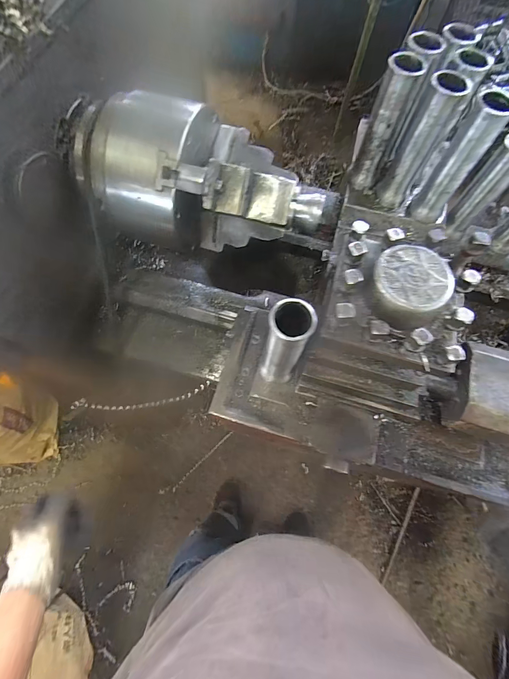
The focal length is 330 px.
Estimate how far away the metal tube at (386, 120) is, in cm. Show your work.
Opposite edges: (413, 53), (351, 187)
Actual size ≈ 24.1 cm
Apparent size = √((413 - 351)² + (187 - 53)²) = 148 px
Distance = focal length × actual size / apparent size = 330 × 24.1 / 148 = 53.7 cm
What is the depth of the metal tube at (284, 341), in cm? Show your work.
Opposite edges: (297, 298), (281, 383)
Actual size ≈ 11.8 cm
Apparent size = √((297 - 281)² + (383 - 298)²) = 86 px
Distance = focal length × actual size / apparent size = 330 × 11.8 / 86 = 45.3 cm
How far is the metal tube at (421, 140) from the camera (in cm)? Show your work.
Opposite edges: (457, 72), (390, 209)
Actual size ≈ 24.3 cm
Apparent size = √((457 - 390)² + (209 - 72)²) = 153 px
Distance = focal length × actual size / apparent size = 330 × 24.3 / 153 = 52.4 cm
